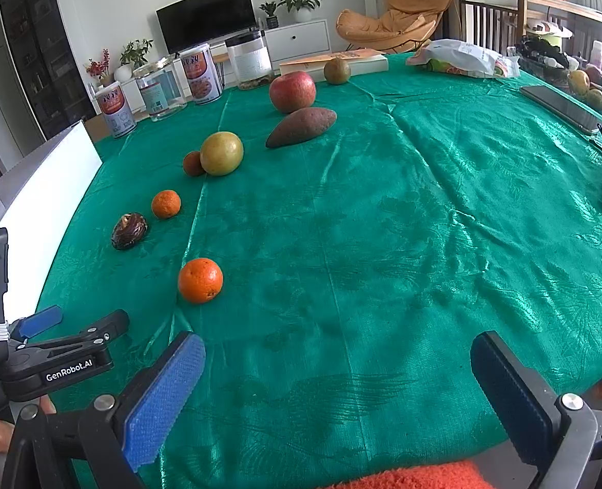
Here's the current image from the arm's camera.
[INFO] the surface at (67, 174) depth estimate (cm): 39.6
[INFO] the surface at (214, 4) camera distance (cm): 218.2
[INFO] farther item, the surface at (535, 293) vs the surface at (525, 204): surface at (525, 204)
[INFO] the surface at (249, 157) z-depth (cm): 37.2
[INFO] distance camera to the surface at (221, 183) (cm): 34.3
[INFO] the surface at (221, 183) ↔ the surface at (214, 4) distance (cm): 288.3
[INFO] Euclidean the surface at (249, 157)–the surface at (67, 174) (cm): 31.4
[INFO] depth reading for the surface at (110, 111) (cm): 55.6
